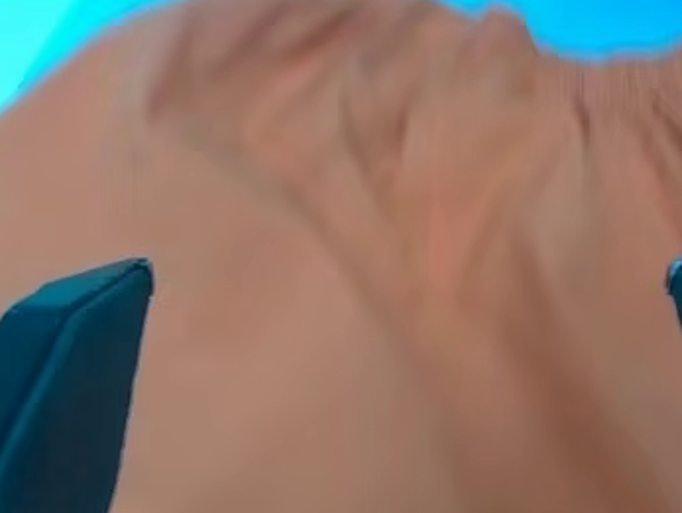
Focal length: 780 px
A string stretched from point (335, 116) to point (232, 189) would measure 5.8 centimetres.
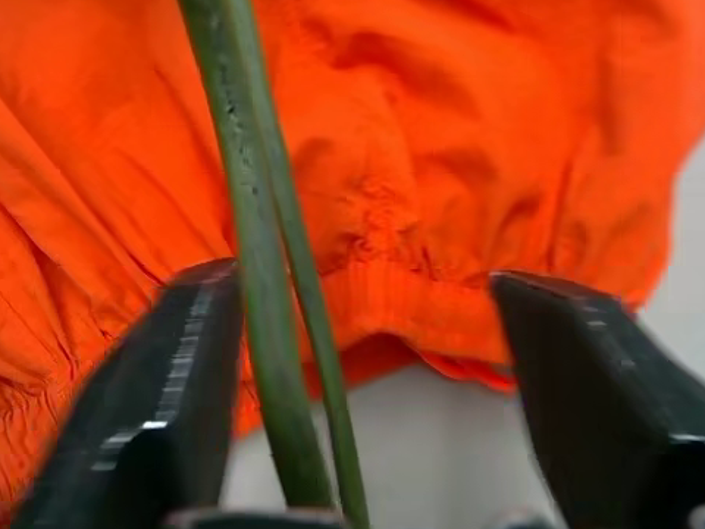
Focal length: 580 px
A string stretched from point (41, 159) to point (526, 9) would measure 16.5 centimetres.
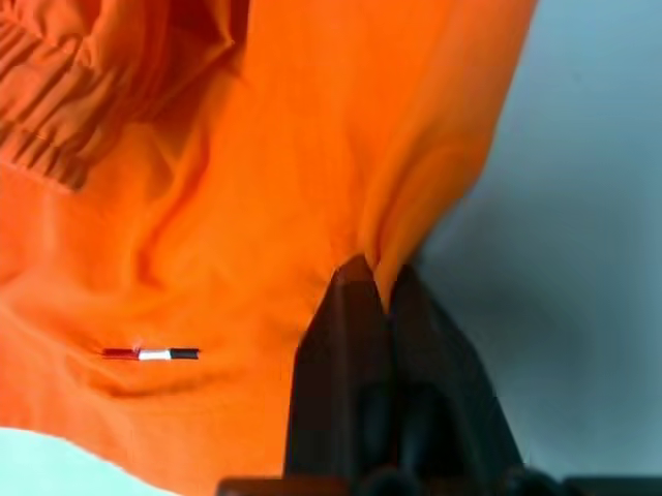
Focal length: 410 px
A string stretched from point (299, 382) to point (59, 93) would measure 8.0 centimetres.
